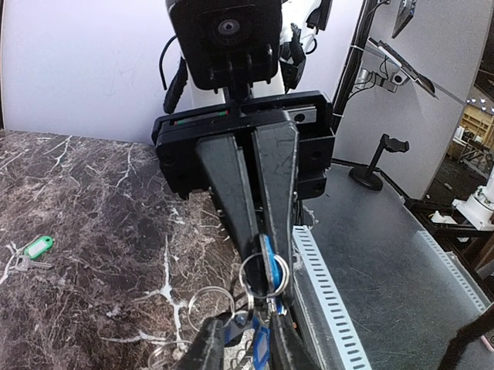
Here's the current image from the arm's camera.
(1) Distance the end effector must still advance to draw level with the green key?
Solution: Depth-wise, along the approach, the green key lies in front of the fingers by 158 millimeters.
(2) is the green key left of the jaws
Solution: yes
